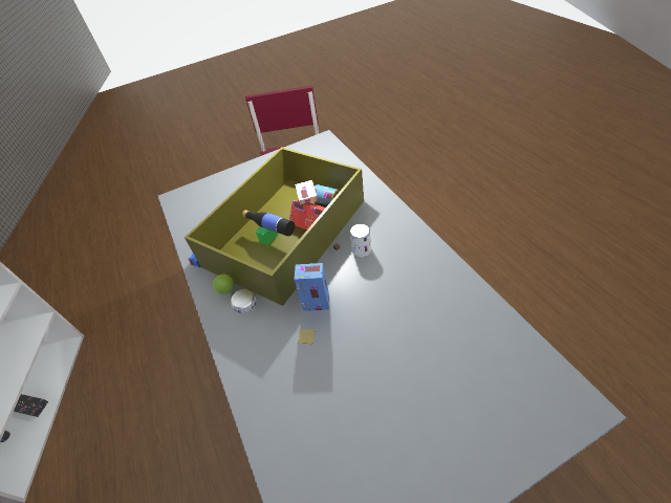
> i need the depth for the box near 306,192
1.58m
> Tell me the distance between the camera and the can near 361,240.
1.44m
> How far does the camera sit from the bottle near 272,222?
1.51m
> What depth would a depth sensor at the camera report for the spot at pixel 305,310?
1.38m
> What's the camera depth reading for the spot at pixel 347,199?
1.57m
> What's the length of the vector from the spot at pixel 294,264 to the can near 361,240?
0.26m
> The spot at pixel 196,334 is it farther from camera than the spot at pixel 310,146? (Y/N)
Y
